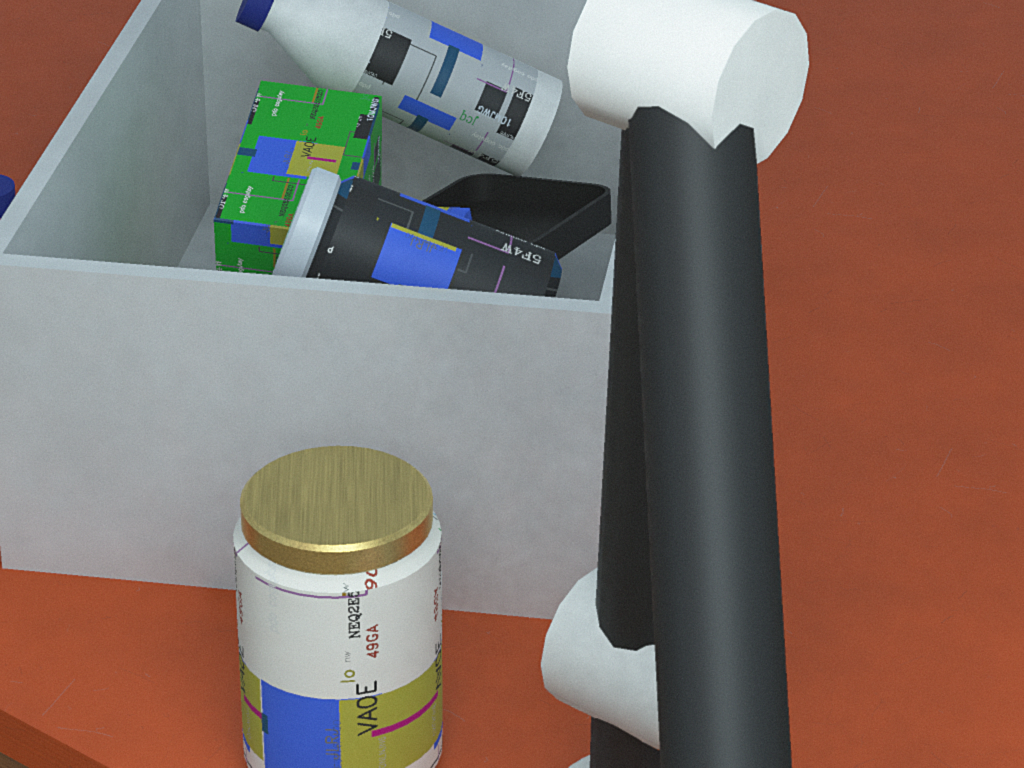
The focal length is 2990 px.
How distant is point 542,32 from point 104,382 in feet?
1.372

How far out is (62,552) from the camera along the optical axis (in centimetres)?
145.1

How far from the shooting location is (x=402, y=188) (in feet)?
5.791

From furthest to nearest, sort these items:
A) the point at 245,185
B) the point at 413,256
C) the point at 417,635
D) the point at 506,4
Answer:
the point at 506,4 → the point at 245,185 → the point at 413,256 → the point at 417,635

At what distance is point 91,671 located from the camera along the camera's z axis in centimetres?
138.9

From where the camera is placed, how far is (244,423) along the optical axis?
4.585 ft

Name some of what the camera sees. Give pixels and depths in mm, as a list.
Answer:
- bottle (417,74): 1601 mm

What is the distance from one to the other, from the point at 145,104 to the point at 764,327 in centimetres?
63.7

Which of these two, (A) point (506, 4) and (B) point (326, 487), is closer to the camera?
(B) point (326, 487)

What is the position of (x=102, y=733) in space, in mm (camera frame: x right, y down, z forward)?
(-185, 158, 1349)

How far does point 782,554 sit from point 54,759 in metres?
0.373

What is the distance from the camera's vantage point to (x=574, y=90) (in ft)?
3.599

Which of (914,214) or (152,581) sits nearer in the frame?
(152,581)

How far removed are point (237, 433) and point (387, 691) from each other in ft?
0.606

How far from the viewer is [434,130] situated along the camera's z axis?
162.0 cm

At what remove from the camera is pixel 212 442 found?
55.34 inches

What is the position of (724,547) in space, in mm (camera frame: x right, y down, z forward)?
(74, 57, 1038)

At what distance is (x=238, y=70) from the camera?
174.2 centimetres
